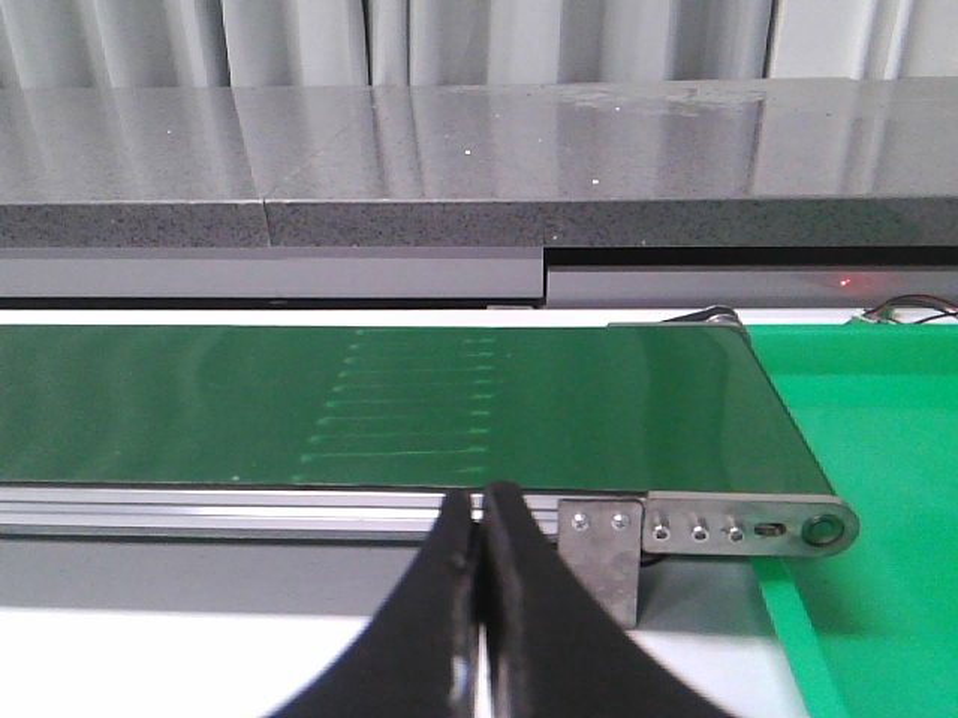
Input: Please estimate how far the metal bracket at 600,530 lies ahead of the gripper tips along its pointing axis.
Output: 15.5 centimeters
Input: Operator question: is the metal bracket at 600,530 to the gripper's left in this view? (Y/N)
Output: N
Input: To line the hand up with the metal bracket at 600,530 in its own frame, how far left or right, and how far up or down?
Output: right by 4.7 centimeters, down by 10.5 centimeters
